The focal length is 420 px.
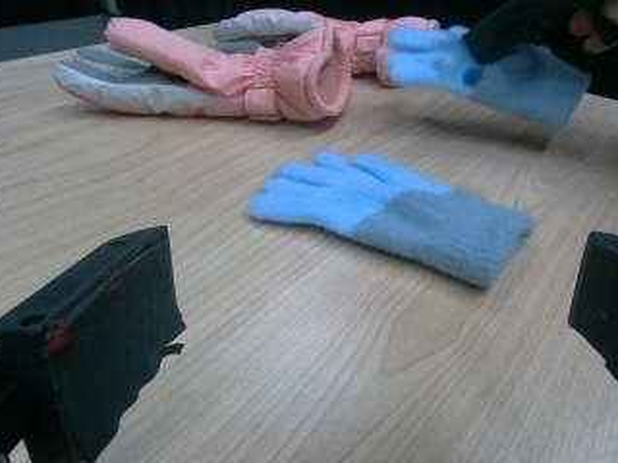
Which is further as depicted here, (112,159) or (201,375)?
(112,159)

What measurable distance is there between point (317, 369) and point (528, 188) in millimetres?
176

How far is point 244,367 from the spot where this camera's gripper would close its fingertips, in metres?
0.07

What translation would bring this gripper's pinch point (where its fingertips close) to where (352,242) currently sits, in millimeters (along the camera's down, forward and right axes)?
(-2, 90, 5)

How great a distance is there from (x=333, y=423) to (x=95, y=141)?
0.807 ft

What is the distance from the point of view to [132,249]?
0.257ft

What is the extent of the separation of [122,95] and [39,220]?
0.415 feet

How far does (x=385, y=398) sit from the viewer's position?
0.14 metres

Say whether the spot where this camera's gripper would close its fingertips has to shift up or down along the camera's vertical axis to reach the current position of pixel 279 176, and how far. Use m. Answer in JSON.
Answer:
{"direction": "up", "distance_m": 0.038}

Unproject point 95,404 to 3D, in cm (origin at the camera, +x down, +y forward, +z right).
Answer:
(2.7, 6.7, -3.3)

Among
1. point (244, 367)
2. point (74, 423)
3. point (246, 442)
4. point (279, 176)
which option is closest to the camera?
point (74, 423)

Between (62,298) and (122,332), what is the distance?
0.49 inches

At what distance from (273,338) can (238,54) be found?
0.766ft

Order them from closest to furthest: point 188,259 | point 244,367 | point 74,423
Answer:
point 74,423 → point 244,367 → point 188,259

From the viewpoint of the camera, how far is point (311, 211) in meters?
0.21

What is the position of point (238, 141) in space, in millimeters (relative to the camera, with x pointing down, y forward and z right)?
(-61, 288, -47)

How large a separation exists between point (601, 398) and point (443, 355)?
0.05 m

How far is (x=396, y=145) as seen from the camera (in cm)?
28.4

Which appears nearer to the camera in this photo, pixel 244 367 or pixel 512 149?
pixel 244 367

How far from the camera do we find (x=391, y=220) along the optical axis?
7.57 inches

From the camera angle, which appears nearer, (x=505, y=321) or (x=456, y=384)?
(x=456, y=384)

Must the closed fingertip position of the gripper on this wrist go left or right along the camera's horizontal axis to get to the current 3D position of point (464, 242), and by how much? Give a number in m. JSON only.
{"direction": "right", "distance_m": 0.050}

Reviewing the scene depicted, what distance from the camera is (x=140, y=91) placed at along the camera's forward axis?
0.992ft

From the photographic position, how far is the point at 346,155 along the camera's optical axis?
0.897ft

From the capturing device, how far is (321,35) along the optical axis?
0.30 meters

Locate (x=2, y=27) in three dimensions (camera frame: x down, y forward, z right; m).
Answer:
(-0.671, 1.434, -1.004)

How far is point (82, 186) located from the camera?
24.3cm
